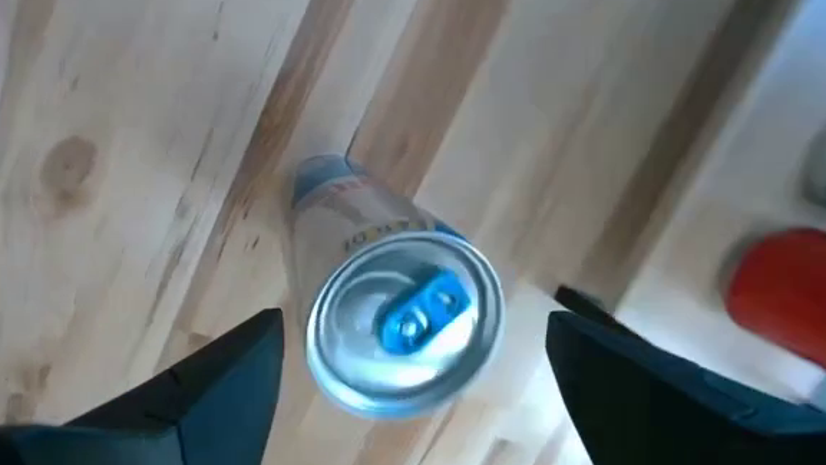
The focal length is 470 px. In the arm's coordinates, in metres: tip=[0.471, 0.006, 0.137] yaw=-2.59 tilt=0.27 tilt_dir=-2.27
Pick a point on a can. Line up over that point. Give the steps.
Can: at (395, 284)
Going straight down, the gripper lands at: (403, 301)
Offset right in the image ≈ -0.002 m
Offset up in the image ≈ 0.003 m
Image right, in the arm's axes = (cos(yaw), sin(yaw)) = (cos(-2.59), sin(-2.59)) = (-0.852, -0.524)
Image up, in the arm's axes = (-sin(yaw), cos(yaw)) = (0.524, -0.852)
Move = offset right * image right + offset up * image up = -0.002 * (-0.852, -0.524) + 0.003 * (0.524, -0.852) = (0.003, -0.002) m
Target = tip + move = (0.471, 0.006) + (0.003, -0.002) = (0.474, 0.004) m
Distance to move = sqrt(0.003^2 + (-0.002)^2) = 0.004 m
Lined up to begin with (within 0.02 m)? 0.004 < 0.02, so yes
